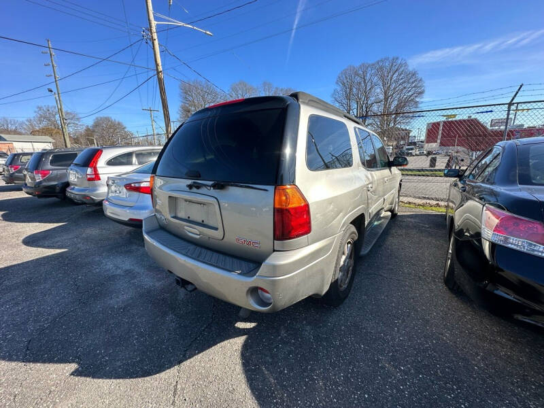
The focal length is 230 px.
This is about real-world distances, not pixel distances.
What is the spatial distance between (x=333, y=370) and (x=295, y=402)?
0.36m

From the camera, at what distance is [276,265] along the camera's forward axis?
1.47 m

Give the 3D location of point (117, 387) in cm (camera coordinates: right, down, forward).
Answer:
(-106, 126, 157)

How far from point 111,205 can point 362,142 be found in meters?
3.97

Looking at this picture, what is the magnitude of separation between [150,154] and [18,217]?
376 cm

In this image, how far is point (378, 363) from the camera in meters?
1.69

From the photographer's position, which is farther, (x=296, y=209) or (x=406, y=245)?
(x=406, y=245)

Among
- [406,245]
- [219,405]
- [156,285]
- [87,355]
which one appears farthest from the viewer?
[406,245]

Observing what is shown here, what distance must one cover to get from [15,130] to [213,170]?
9200cm

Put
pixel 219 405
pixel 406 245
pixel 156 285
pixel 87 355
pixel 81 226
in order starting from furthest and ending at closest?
pixel 81 226, pixel 406 245, pixel 156 285, pixel 87 355, pixel 219 405

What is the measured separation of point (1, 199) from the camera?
829 centimetres

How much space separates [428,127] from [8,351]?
14.1 m

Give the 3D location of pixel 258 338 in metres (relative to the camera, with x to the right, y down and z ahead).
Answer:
(-0.11, 1.15, 1.96)

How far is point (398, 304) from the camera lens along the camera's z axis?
232cm

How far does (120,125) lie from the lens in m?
53.2

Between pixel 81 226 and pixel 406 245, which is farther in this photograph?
pixel 81 226

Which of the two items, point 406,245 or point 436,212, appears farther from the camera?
point 436,212

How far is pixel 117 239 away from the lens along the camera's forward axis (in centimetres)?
423

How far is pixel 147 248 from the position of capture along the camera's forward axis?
222cm

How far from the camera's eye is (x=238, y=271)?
5.26ft

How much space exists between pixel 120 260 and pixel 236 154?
2.88 metres

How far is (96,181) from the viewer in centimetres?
509

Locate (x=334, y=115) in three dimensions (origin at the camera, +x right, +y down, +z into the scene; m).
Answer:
(0.63, -0.89, 2.32)
